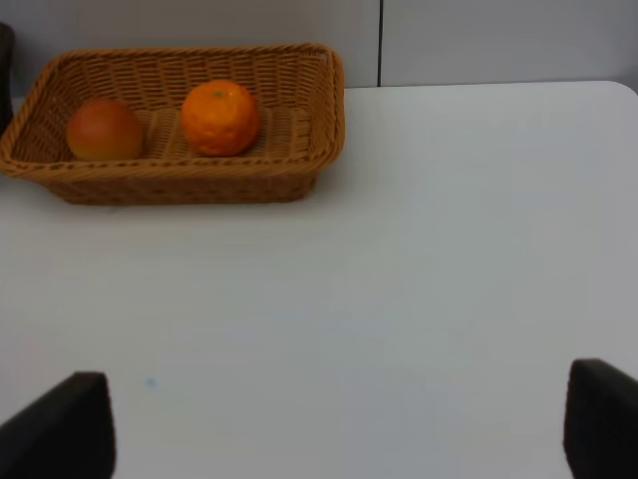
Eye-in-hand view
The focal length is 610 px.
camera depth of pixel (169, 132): 617 mm
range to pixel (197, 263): 503 mm
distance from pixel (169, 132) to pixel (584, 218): 400 mm
